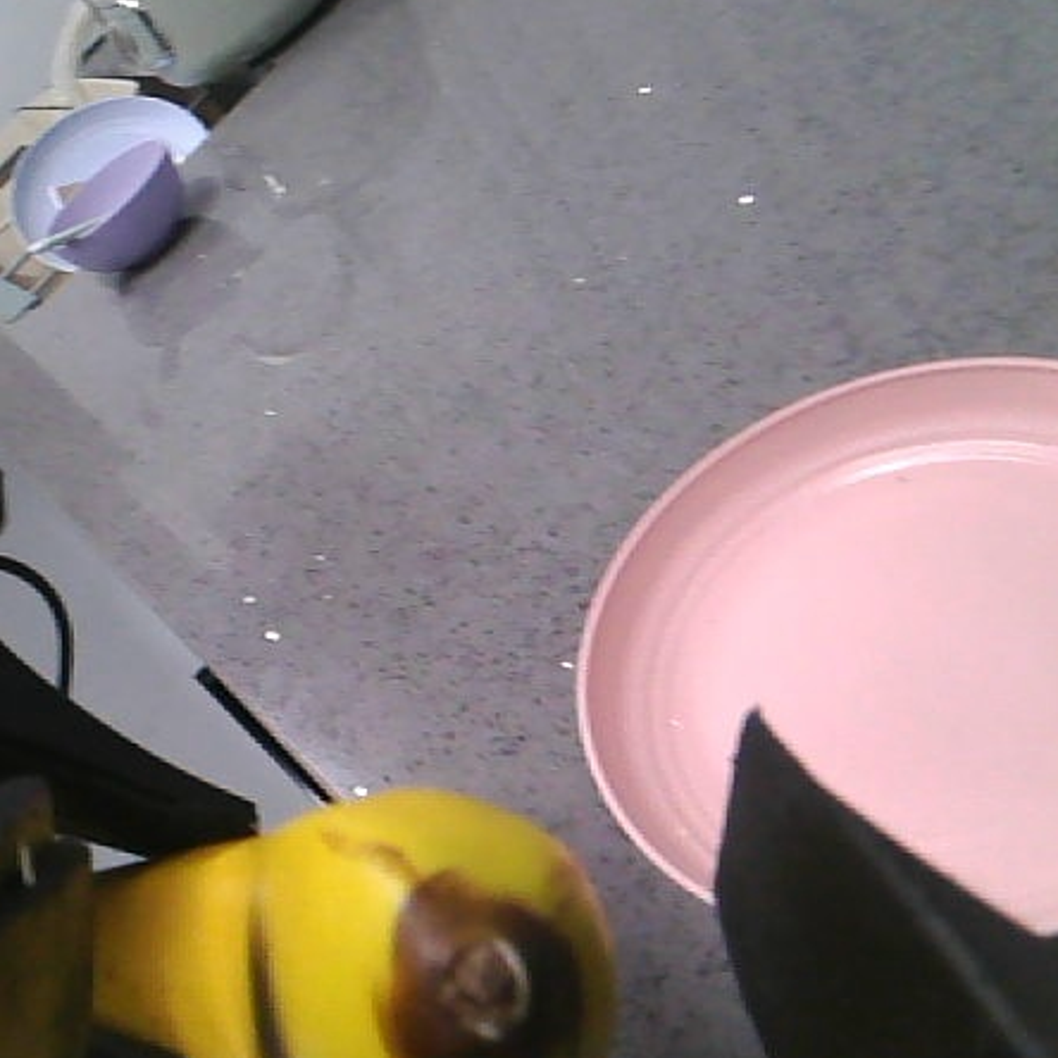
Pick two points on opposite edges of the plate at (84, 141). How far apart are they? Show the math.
Actual size ≈ 20.0 cm
Edges: (12, 198), (182, 108)
Size in pixels = √((182 − 12)² + (198 − 108)²) = 192 px
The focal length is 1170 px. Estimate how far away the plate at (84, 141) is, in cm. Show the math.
Distance from the camera = focal length × actual size / size in pixels = 1170 × 20.0 / 192 = 121.9 cm
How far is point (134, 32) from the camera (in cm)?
118.8
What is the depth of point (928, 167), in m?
0.50
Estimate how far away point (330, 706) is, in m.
0.49
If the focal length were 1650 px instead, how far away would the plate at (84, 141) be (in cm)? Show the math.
Distance from the camera = focal length × actual size / size in pixels = 1650 × 20.0 / 192 = 171.9 cm
